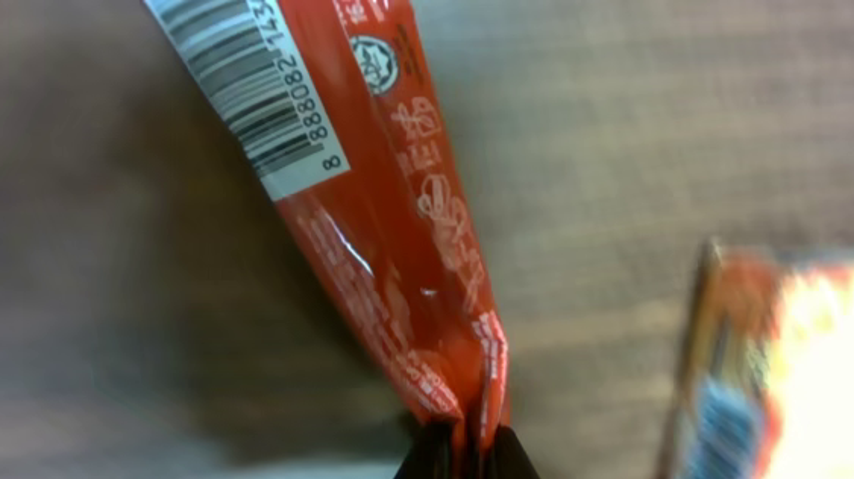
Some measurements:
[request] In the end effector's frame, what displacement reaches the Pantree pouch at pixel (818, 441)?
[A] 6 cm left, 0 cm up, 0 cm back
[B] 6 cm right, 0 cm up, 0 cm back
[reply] B
